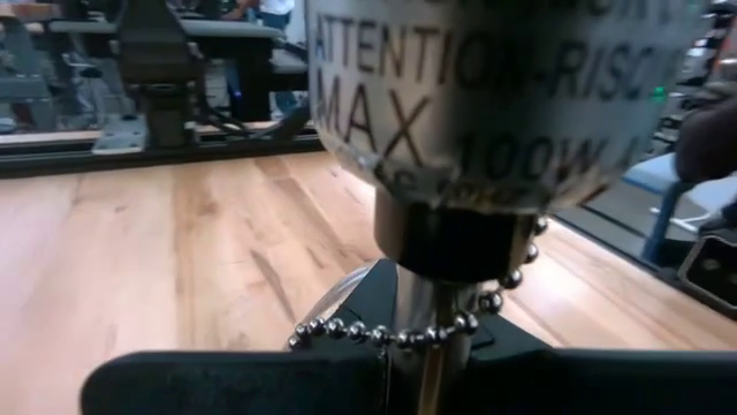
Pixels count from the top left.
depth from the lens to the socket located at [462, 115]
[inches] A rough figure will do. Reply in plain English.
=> The estimated depth of the socket located at [462, 115] from the camera is 2 in.
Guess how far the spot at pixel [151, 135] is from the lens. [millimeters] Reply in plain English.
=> The estimated depth of the spot at pixel [151, 135] from the camera is 427 mm.
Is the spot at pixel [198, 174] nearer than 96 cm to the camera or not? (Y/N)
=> Y
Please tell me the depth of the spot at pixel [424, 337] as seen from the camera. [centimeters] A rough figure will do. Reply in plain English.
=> The camera is separated from the spot at pixel [424, 337] by 6 cm.
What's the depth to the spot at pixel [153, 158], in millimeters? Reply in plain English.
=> In camera coordinates, the spot at pixel [153, 158] has a depth of 412 mm.
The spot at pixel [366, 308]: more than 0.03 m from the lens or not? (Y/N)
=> Y
